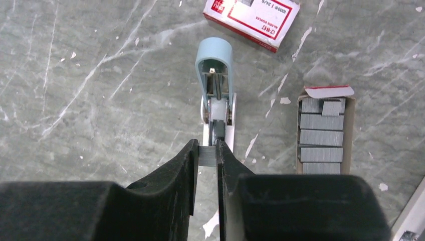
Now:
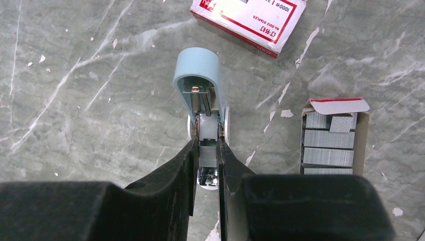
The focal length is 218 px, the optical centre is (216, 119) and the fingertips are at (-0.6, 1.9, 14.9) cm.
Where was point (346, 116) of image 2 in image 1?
[336, 101]
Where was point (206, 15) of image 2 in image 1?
[217, 16]
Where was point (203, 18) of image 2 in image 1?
[214, 19]
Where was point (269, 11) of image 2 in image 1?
[269, 13]
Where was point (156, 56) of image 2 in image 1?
[172, 52]
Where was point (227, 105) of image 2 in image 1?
[235, 92]
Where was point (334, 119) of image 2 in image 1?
[325, 104]
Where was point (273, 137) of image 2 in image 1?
[273, 122]
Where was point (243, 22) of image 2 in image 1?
[248, 22]
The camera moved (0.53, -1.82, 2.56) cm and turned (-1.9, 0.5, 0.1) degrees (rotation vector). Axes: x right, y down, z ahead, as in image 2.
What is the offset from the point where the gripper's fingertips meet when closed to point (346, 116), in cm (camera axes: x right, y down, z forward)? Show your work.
Match in image 1: (336, 101)
Lens distortion: small
Without the rotation = (336, 101) rotated by (1.9, -0.5, -0.1) degrees = (334, 94)
Parallax in y = 94 − 116 = -22 px
Pixels from centre = 94 − 119 = -25 px
Depth = (focal length × move down − pixels from centre × move ahead) ÷ parallax = (218 × (-1.82) − (-25) × 2.56) ÷ (-22) = (-396.76 − (-64)) ÷ (-22) = -332.76 ÷ (-22) = 15.1 cm
Right of the camera = (x − centre x) × depth ÷ focal length = (346 − 216) × 15.1 ÷ 218 = 9.0 cm
Down from the camera = (y − centre y) × depth ÷ focal length = (116 − 119) × 15.1 ÷ 218 = -0.2 cm
From the fingertips = (right, down, depth) − fingertips = (9.0, -0.2, 15.1) − (-0.6, 1.9, 14.9) = (9.6, -2.1, 0.2) cm
Would closing now pinch that exact spot? no
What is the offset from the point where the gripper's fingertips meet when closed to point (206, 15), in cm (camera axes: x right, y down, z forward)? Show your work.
Match in image 1: (217, 16)
Lens distortion: small
Without the rotation = (217, 16) rotated by (1.9, -0.5, -0.1) degrees = (215, 7)
Parallax in x = 215 − 206 = 9 px, too small to triangulate
Depth by eye ≈ 14.6 cm
Right of the camera = (x − centre x) × depth ÷ focal length = (206 − 216) × 14.6 ÷ 218 = -0.7 cm
Down from the camera = (y − centre y) × depth ÷ focal length = (15 − 119) × 14.6 ÷ 218 = -7.0 cm
From the fingertips = (right, down, depth) − fingertips = (-0.7, -7.0, 14.6) − (-0.6, 1.9, 14.9) = (-0.1, -8.9, -0.3) cm
Would closing now pinch that exact spot? no
